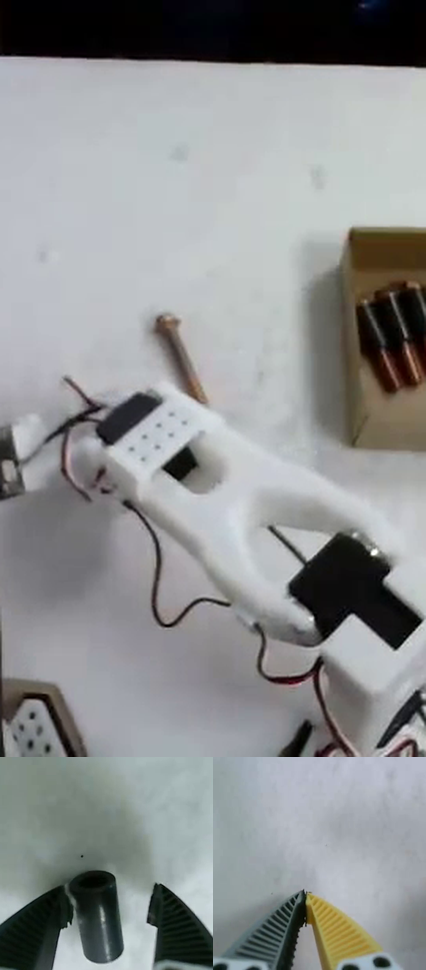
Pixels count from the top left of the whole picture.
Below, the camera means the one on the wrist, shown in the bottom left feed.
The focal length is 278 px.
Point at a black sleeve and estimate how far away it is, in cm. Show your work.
Pixel: (97, 917)
Endpoints: (90, 871), (103, 963)
Size in pixels = sqrt((103 - 90)^2 + (963 - 871)^2) = 93 px
Physical size: about 4.6 cm
Depth = focal length * physical size / size in pixels = 278 * 4.6 / 93 = 13.8 cm
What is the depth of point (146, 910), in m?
0.16
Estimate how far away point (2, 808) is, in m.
0.12
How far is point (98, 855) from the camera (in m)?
0.14
